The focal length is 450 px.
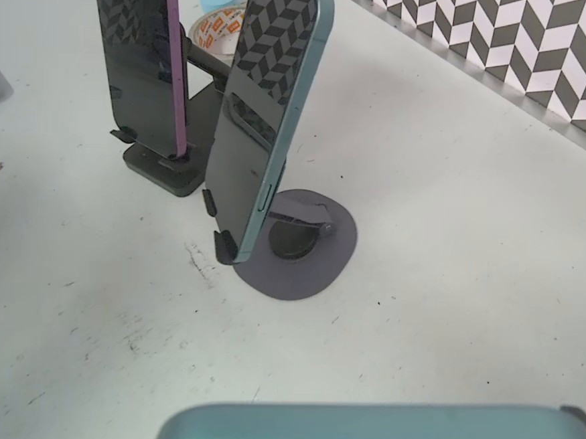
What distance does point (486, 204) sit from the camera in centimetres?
31.4

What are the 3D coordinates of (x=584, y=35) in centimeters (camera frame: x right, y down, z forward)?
(22.3, -13.2, 30.4)

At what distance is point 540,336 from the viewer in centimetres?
25.3

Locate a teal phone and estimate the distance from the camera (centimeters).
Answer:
(270, 102), 20.9 centimeters

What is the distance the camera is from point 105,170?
0.39 m

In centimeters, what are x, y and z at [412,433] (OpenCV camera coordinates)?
(1.9, 3.1, 7.0)

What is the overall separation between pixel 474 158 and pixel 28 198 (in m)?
0.35

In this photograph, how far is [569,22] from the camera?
1.011ft

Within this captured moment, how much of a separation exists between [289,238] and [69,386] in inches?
5.88

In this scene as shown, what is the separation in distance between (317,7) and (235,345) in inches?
7.42

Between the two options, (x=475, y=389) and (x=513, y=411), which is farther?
(x=475, y=389)

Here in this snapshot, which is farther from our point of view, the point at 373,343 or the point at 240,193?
the point at 373,343

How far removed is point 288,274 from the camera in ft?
0.99

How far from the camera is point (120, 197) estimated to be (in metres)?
0.36

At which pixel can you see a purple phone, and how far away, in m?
(135,25), 0.287 m

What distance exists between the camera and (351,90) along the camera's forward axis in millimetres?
417

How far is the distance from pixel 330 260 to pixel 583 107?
240mm

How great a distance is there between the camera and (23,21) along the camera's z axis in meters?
0.56
